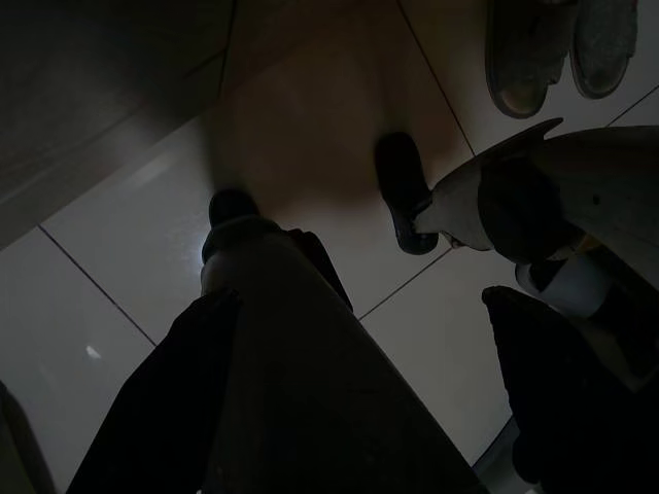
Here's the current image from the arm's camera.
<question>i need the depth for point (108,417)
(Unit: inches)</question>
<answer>I'd say 3.0 inches.</answer>
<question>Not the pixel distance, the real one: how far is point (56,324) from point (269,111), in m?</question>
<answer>Somewhere around 0.396 metres.</answer>
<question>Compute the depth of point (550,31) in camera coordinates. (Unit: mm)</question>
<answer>The depth is 578 millimetres.</answer>
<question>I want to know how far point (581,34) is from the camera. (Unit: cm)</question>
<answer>It's 61.1 centimetres away.</answer>
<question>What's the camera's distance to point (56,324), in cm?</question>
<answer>It's 54.3 centimetres away.</answer>
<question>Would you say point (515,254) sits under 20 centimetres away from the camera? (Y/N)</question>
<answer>N</answer>
